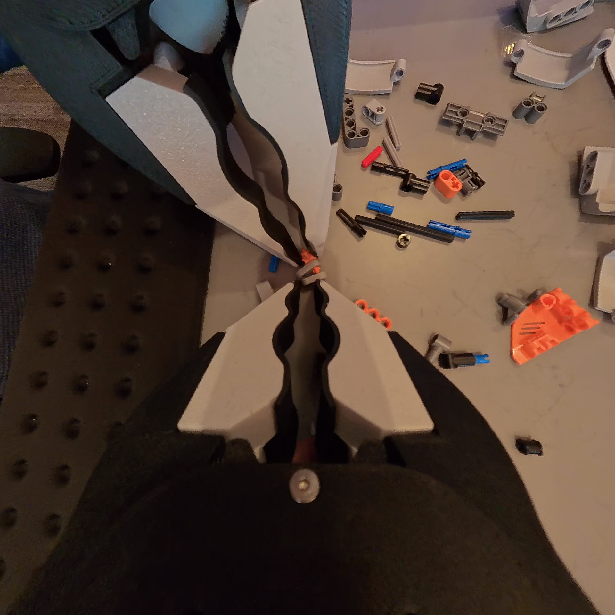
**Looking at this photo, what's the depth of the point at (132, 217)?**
Depth: 14.8 centimeters.

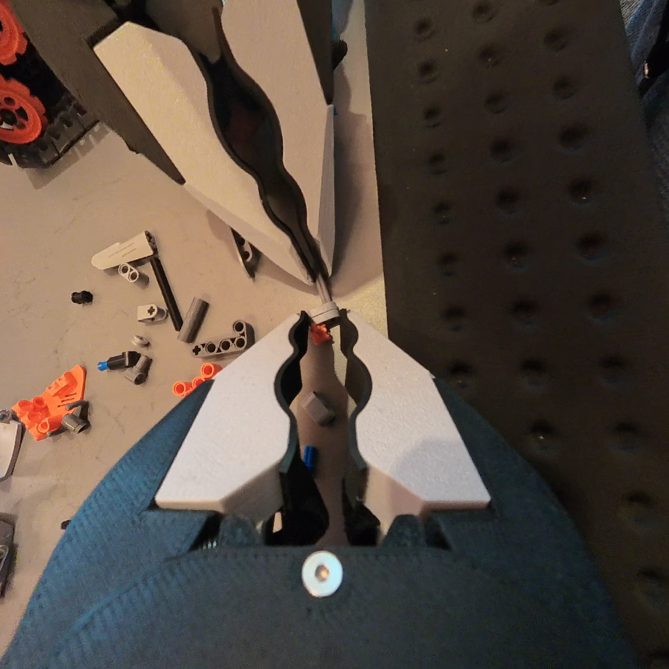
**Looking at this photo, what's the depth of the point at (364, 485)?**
Depth: 6.9 centimeters.

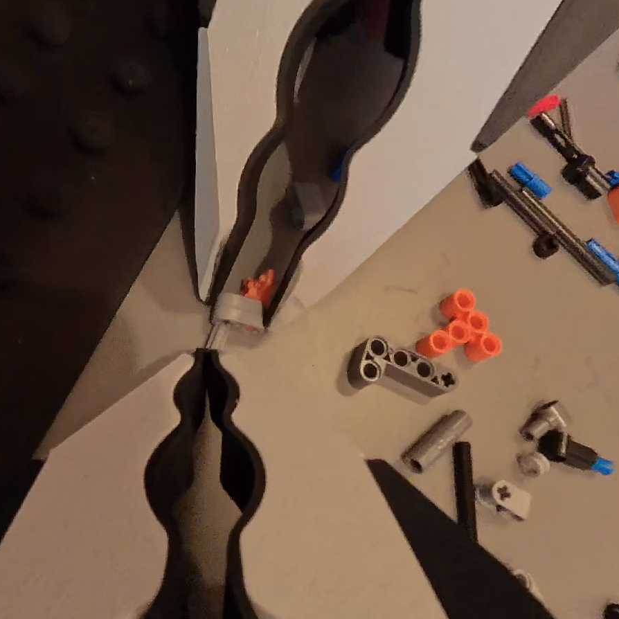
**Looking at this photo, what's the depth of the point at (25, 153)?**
Depth: 13.6 centimeters.

